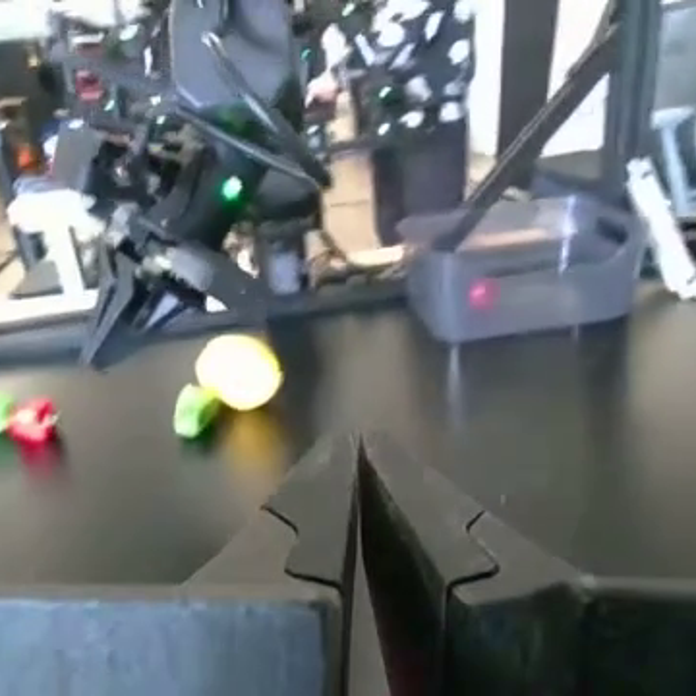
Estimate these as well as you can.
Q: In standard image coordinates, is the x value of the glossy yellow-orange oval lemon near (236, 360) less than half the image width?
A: Yes
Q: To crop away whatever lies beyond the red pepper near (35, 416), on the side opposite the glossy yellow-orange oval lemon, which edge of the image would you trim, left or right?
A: Left
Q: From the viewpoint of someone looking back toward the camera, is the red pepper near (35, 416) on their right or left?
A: Right
